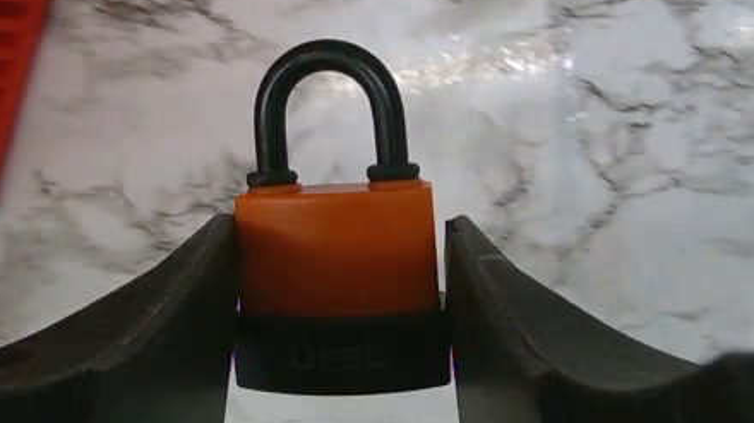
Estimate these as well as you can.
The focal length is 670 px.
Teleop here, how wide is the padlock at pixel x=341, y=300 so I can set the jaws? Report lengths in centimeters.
approximately 4.0 cm
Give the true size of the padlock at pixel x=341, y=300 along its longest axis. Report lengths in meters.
approximately 0.071 m
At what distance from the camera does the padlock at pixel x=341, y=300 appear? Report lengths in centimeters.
approximately 13.4 cm
